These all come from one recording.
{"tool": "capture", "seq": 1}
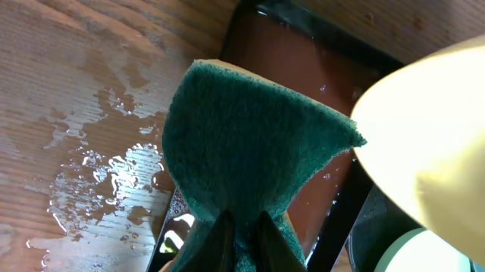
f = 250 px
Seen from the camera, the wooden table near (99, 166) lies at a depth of 212 millimeters.
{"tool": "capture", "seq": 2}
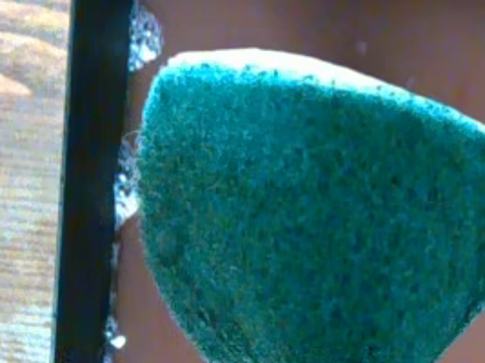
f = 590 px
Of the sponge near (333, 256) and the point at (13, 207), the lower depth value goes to the sponge near (333, 256).
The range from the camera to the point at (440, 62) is 203 millimeters.
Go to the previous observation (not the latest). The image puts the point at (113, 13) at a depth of 186 millimeters.
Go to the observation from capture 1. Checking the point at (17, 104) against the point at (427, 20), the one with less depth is the point at (17, 104).
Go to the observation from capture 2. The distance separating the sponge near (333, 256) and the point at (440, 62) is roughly 149 millimeters.
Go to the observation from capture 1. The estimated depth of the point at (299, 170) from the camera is 89 millimeters.
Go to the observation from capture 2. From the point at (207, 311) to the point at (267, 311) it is 13 millimeters.
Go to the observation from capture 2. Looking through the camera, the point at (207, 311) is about 88 millimeters away.
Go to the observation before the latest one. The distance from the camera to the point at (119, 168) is 218 millimeters.
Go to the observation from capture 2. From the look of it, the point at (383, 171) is 75 millimeters from the camera.
